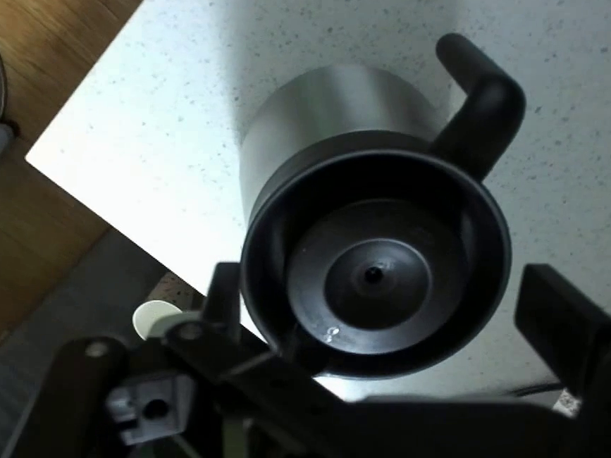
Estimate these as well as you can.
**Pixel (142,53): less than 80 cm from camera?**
Yes.

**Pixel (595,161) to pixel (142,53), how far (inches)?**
14

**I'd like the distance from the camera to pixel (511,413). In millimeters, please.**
96

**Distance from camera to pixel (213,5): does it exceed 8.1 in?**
Yes.

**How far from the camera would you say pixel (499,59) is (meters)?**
0.38

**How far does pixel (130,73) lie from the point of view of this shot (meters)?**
0.37

